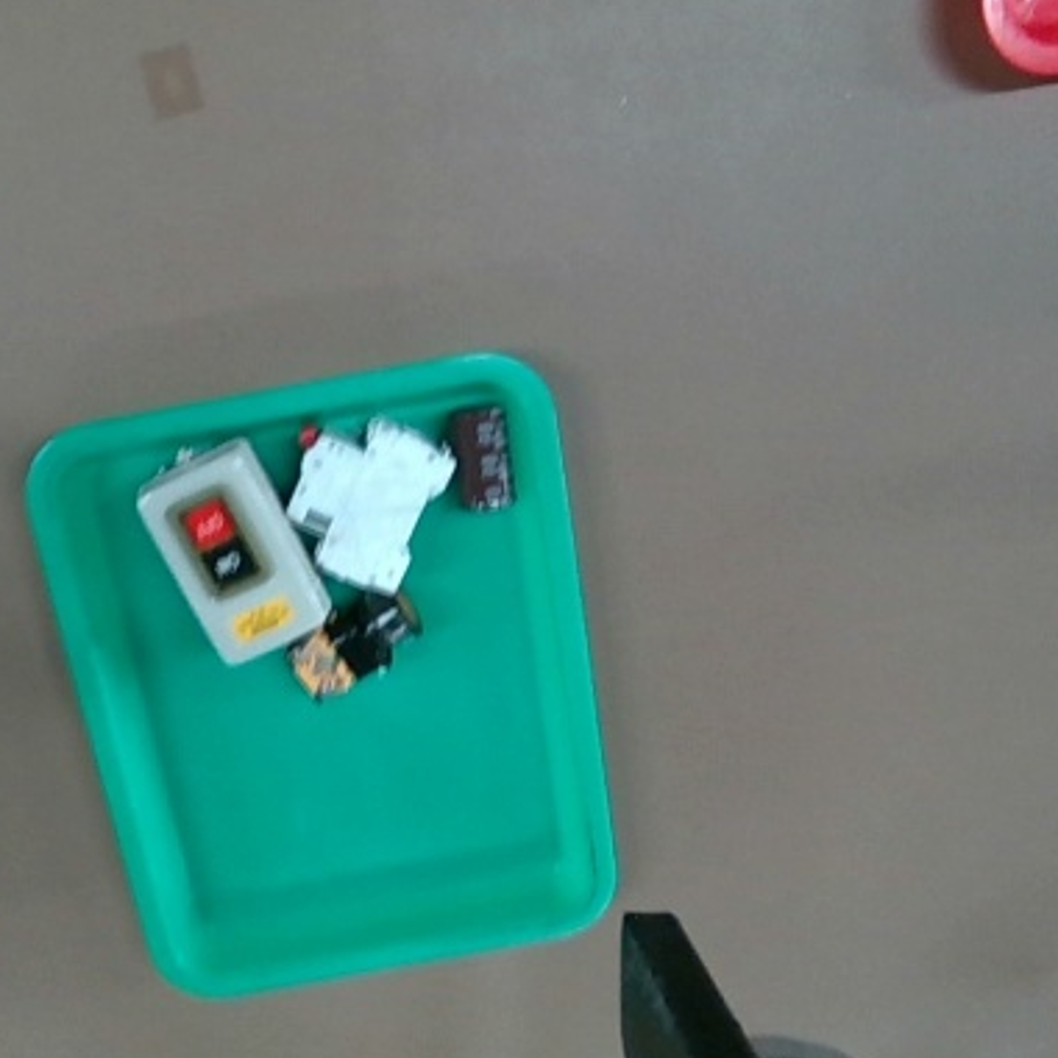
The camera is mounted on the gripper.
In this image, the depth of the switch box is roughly 51.8 cm.
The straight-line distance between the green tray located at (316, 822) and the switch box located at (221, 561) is 18.2 cm.
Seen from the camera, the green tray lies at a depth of 61.2 cm.
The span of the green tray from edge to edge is 26.7 cm.
